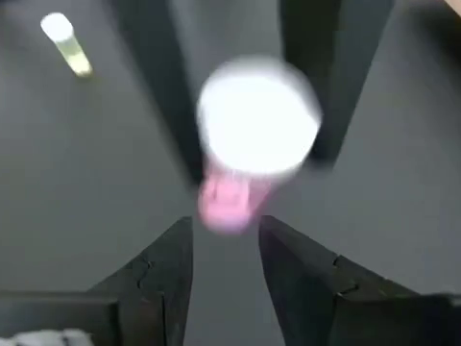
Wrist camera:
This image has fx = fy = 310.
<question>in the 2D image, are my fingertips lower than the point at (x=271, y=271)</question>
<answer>No.</answer>
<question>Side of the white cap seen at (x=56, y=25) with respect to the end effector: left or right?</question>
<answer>Hmm, left.</answer>
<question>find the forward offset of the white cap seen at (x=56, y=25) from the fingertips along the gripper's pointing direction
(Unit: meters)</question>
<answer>Around 0.26 m forward.</answer>
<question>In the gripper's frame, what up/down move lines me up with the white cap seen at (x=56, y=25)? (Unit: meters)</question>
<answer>It's 0.09 m up in the gripper's frame.</answer>
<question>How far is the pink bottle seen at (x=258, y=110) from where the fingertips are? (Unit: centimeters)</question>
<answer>Looks like 5 cm.</answer>
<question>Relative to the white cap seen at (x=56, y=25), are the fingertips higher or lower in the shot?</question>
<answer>The fingertips are lower in the shot.</answer>
